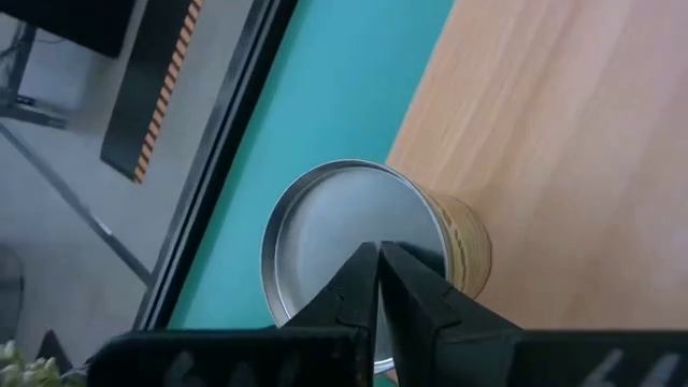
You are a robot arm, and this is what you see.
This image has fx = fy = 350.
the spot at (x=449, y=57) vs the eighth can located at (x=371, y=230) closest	The eighth can located at (x=371, y=230)
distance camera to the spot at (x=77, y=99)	1928 millimeters
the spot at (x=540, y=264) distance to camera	165 millimeters
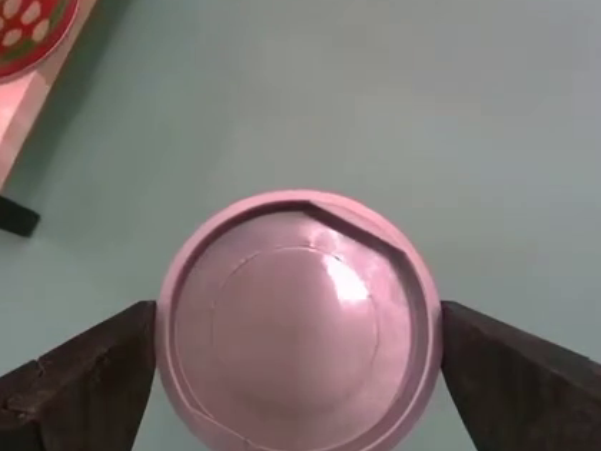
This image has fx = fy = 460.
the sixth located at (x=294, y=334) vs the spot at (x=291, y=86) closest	The sixth located at (x=294, y=334)
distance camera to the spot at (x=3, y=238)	171 millimeters
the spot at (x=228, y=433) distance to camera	87 millimeters
